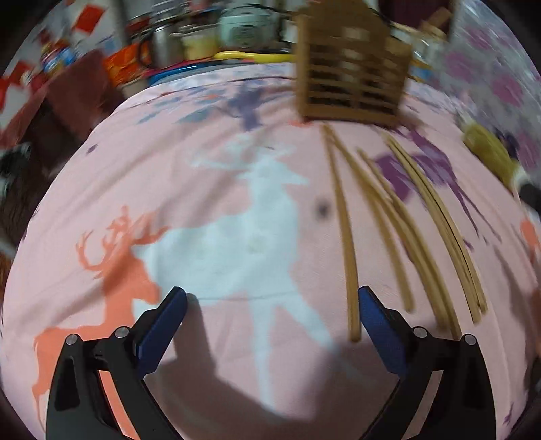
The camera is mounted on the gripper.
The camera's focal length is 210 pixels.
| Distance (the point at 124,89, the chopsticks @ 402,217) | 80.7 inches |
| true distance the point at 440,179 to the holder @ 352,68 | 6.4 inches |
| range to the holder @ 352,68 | 6.7 inches |
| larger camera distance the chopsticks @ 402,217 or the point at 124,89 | The point at 124,89 |
